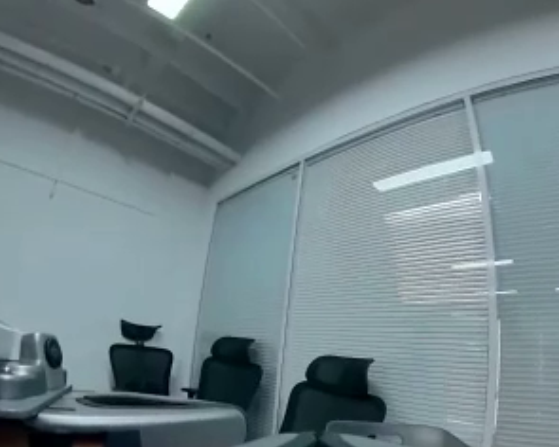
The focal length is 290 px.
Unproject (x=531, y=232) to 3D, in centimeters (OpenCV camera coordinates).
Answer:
(90.4, -1.9, 82.0)

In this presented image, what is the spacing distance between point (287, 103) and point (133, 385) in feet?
8.372

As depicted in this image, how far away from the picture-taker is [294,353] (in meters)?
1.421

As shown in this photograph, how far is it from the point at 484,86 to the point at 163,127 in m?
2.242

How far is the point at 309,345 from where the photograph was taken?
137.0 centimetres

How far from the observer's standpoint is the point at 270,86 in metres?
2.839

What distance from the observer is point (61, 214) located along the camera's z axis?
2.096m

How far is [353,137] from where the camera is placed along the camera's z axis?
1.687 metres

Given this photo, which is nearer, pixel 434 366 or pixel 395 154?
pixel 434 366

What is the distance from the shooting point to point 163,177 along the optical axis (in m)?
2.761

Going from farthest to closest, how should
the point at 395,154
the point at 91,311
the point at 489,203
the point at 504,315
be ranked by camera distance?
the point at 91,311 > the point at 395,154 > the point at 489,203 > the point at 504,315

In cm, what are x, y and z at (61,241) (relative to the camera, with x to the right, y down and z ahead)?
(-169.9, 5.9, 203.4)

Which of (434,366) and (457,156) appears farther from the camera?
(457,156)

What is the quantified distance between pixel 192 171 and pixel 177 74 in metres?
0.998

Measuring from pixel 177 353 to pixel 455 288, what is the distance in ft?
7.253

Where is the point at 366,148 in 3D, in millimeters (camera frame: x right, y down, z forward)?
(481, -438, 1609)

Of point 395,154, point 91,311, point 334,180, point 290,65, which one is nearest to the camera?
point 395,154

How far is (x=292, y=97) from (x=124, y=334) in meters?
2.371

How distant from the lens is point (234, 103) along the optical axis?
285.5 centimetres

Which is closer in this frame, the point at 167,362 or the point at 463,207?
the point at 463,207

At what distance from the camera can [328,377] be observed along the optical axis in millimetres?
1055

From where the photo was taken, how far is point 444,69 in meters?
1.408

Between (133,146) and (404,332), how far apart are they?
2.740 metres
